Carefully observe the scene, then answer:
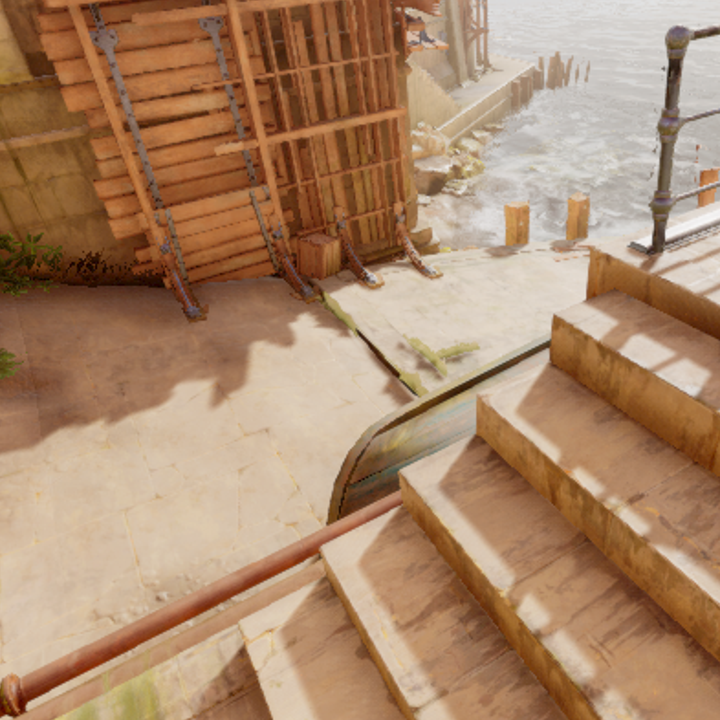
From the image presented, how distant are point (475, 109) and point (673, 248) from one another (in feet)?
86.8

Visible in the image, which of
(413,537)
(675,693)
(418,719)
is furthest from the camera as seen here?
(413,537)

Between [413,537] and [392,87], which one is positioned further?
[392,87]

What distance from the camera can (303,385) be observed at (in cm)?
796

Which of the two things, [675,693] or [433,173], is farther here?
[433,173]

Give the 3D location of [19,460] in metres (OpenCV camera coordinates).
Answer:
(-3.72, 1.13, 6.91)

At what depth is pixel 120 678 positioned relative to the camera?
368 centimetres

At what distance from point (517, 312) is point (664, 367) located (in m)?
7.77

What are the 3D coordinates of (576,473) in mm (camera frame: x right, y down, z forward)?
(904, 473, 2340)

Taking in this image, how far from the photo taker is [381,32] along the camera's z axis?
10.1m

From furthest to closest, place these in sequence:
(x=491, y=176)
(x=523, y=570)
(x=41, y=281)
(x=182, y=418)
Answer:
1. (x=491, y=176)
2. (x=41, y=281)
3. (x=182, y=418)
4. (x=523, y=570)

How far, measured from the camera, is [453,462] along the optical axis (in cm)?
285

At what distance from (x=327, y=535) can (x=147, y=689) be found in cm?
182

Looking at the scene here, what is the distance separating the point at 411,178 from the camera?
11.8 m

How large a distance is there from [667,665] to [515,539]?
72 centimetres

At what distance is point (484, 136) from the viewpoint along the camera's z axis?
2672cm

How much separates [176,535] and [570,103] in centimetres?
3697

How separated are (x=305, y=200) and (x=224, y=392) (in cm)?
460

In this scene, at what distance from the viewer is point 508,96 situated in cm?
3034

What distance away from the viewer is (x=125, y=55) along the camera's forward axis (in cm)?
879

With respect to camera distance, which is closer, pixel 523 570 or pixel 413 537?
pixel 523 570

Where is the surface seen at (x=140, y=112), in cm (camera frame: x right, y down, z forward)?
(-320, -366, 920)

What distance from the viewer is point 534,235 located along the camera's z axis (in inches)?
759
